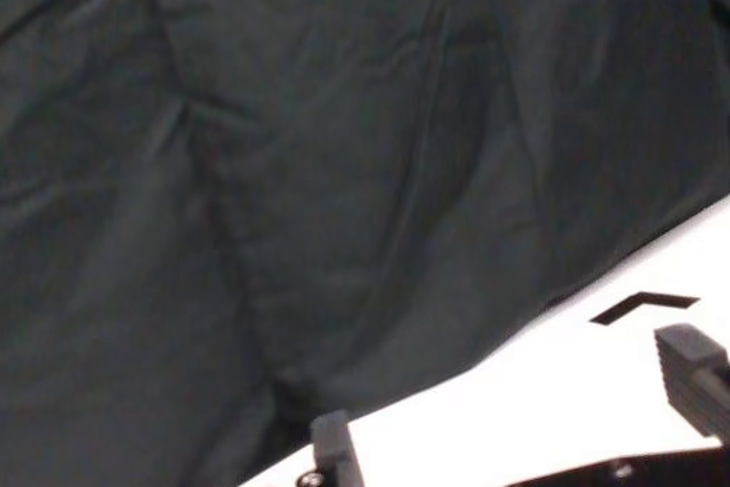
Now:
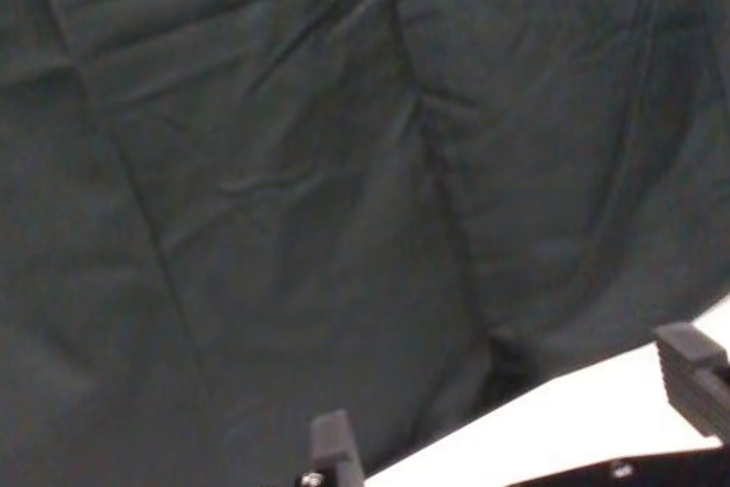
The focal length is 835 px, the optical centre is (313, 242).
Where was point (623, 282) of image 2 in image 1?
[415, 317]
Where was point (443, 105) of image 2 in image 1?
[213, 114]
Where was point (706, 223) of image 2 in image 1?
[501, 253]
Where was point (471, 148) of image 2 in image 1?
[247, 165]
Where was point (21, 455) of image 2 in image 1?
out of view
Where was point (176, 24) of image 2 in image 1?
out of view
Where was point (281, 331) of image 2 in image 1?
[0, 387]
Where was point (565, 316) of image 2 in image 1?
[355, 355]
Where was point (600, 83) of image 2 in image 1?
[389, 97]
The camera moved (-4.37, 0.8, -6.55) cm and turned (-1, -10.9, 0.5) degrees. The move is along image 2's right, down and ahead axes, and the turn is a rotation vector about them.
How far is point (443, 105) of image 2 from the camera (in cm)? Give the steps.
Same point in image 1: (213, 114)
Lens distortion: small
With the camera's turn undone = (213, 114) rotated by (1, 10.9, -0.5) degrees = (371, 100)
Parallax in x = 371 − 443 = -72 px
Pixels from centre = 371 − 313 = 58 px
Depth = (focal length × move right − pixels from centre × move ahead) ÷ parallax = (835 × (-4.37) − 58 × (-6.55)) ÷ (-72) = (-3648.95 − (-379.9)) ÷ (-72) = -3269.05 ÷ (-72) = 45.4 cm
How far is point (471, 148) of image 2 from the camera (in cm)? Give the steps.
Same point in image 1: (247, 165)
Lens distortion: small
With the camera's turn undone = (247, 165) rotated by (1, 10.9, -0.5) degrees = (406, 150)
Parallax in x = 406 − 471 = -65 px
Pixels from centre = 406 − 313 = 93 px
Depth = (focal length × move right − pixels from centre × move ahead) ÷ parallax = (835 × (-4.37) − 93 × (-6.55)) ÷ (-65) = (-3648.95 − (-609.15)) ÷ (-65) = -3039.8 ÷ (-65) = 46.8 cm
